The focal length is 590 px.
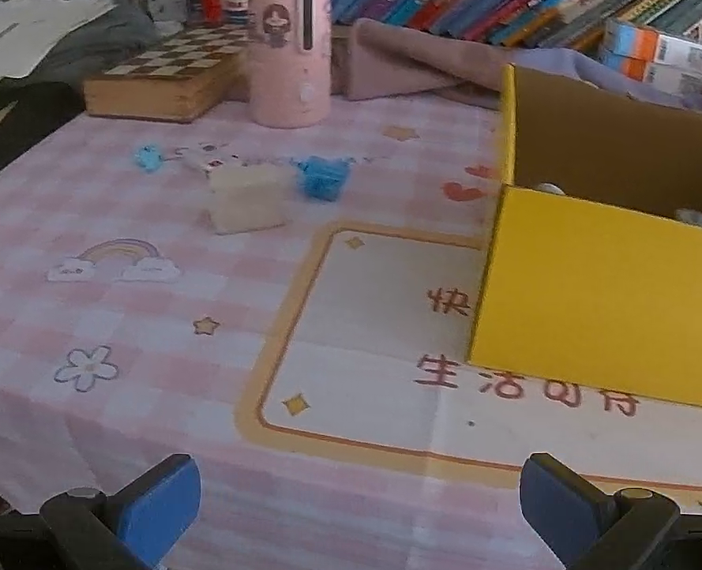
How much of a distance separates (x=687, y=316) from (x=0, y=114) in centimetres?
74.0

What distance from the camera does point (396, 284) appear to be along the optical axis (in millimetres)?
397

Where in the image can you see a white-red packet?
(212, 160)

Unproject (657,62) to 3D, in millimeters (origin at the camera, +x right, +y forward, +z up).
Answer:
(396, 657, 296)

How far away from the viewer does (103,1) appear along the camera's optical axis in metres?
0.719

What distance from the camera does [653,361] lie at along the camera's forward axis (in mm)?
302

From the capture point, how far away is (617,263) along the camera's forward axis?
0.890 feet

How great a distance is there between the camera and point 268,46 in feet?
1.787

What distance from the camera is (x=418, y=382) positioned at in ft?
1.077

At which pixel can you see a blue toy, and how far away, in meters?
(322,178), 0.468 meters

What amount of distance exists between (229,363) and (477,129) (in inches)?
16.15

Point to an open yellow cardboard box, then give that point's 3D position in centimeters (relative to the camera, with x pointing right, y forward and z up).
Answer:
(662, 318), at (16.6, 28.3, -1.6)

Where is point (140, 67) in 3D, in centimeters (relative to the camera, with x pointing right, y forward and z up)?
(-24.3, 62.5, 25.6)

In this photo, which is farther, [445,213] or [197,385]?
[445,213]

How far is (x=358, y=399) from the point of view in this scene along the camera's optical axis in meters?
0.317

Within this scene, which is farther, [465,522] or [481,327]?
[481,327]

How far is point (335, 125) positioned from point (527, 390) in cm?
37.8

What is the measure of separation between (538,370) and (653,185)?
0.761ft

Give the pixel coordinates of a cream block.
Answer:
[249, 197]

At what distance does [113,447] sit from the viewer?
300 mm

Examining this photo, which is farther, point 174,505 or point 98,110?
point 98,110
